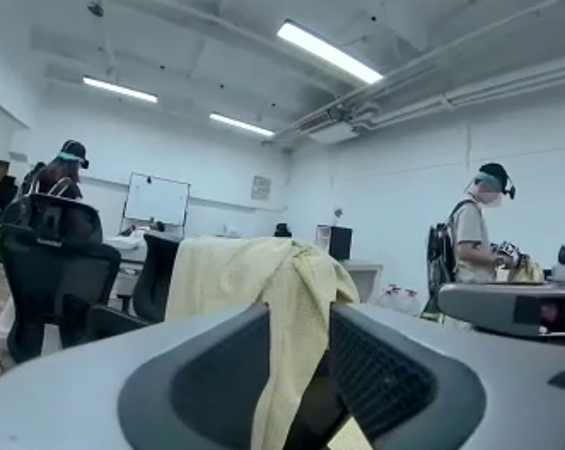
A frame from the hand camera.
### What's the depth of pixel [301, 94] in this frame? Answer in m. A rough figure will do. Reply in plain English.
Pixel [301, 94] sits about 4.3 m away.

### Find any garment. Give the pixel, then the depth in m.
[256, 271], 0.3 m

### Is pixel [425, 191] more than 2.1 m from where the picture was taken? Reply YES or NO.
YES

